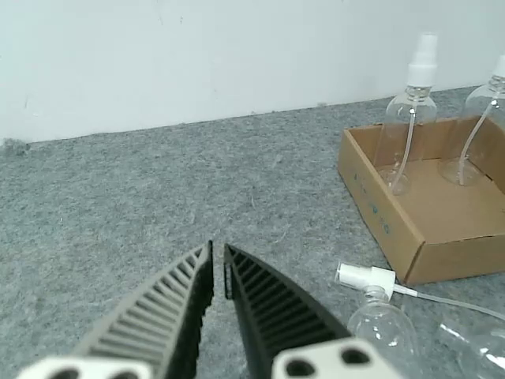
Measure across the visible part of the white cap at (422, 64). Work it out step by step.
Physical size ≈ 4.5 cm
Endpoints: (420, 86), (426, 34)
Size in the image = √((426 - 420)² + (86 - 34)²) = 52 px
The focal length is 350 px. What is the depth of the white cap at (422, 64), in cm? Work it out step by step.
Distance = focal length × physical size / size in the image = 350 × 4.5 / 52 = 30.3 cm
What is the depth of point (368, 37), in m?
0.578
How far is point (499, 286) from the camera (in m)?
0.323
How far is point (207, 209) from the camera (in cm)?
43.6
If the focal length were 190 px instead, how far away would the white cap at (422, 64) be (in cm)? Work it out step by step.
Distance = focal length × physical size / size in the image = 190 × 4.5 / 52 = 16.4 cm
